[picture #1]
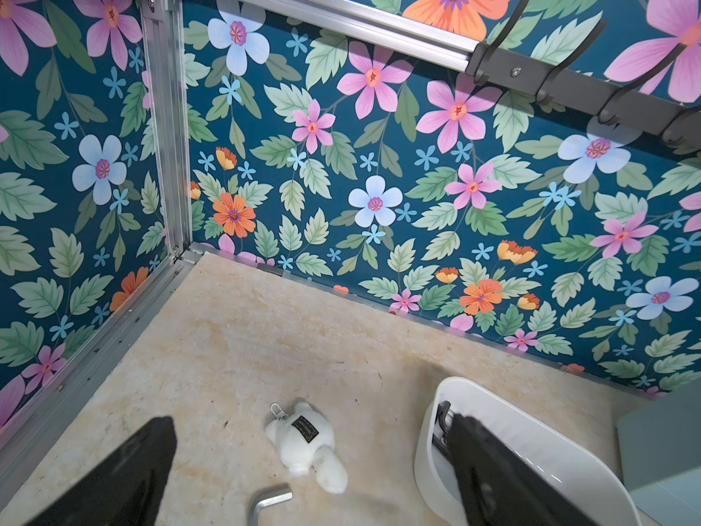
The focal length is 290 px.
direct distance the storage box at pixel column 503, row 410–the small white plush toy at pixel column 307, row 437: 27.9 cm
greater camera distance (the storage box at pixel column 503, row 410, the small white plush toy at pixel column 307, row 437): the storage box
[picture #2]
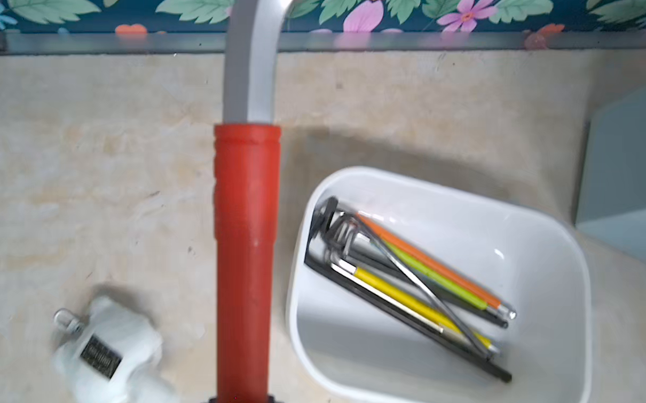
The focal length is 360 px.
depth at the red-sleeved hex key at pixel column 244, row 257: 6.8 cm
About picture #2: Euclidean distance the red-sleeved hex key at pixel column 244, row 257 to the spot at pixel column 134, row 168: 29.6 cm
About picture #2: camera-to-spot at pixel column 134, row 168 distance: 31.2 cm
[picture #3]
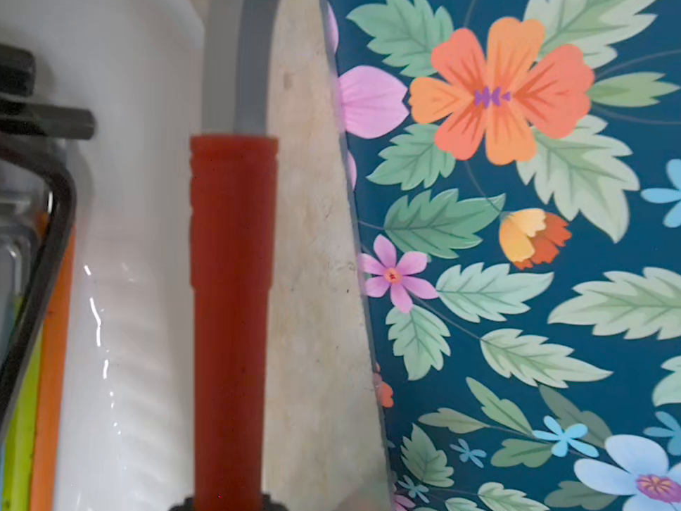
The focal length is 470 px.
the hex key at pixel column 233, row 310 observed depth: 6.8 cm
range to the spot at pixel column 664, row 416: 33.3 cm
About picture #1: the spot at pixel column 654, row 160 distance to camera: 43.6 cm
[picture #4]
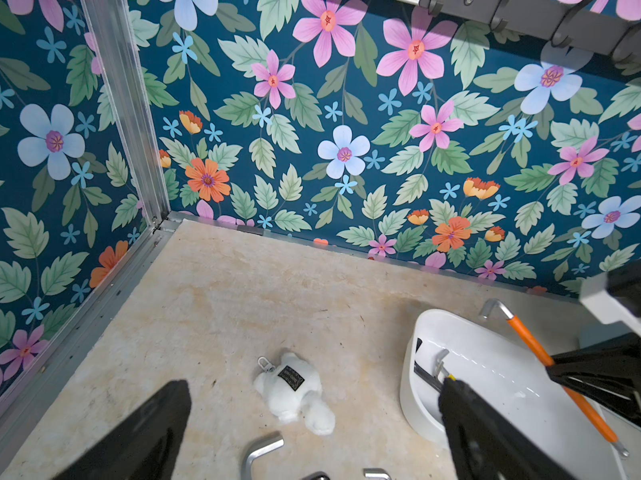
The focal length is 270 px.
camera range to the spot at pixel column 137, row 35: 39.0 cm
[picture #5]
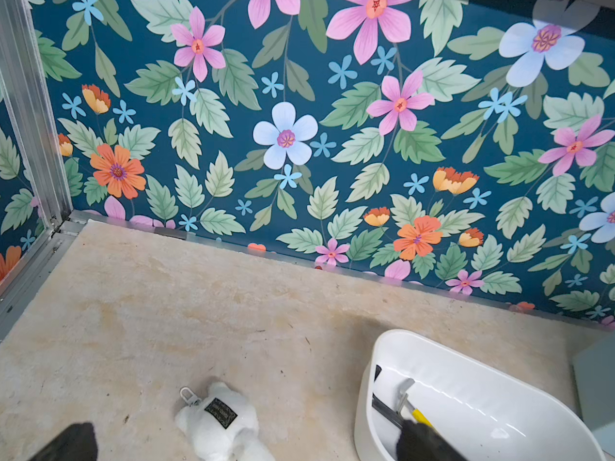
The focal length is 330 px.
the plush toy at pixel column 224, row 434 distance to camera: 28.5 cm
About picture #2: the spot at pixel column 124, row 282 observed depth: 28.4 cm
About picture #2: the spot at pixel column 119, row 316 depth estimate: 25.3 cm
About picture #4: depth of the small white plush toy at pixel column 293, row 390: 31.3 cm
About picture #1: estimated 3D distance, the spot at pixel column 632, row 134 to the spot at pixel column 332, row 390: 51.2 cm
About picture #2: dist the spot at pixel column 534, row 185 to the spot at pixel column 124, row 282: 43.4 cm
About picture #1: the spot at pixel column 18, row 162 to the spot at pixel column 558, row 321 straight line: 81.9 cm
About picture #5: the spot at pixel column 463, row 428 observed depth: 41.8 cm
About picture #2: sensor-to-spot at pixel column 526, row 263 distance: 36.3 cm
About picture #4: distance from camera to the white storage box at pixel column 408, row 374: 33.7 cm
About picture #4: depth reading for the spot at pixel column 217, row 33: 37.9 cm
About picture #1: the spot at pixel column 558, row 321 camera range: 59.8 cm
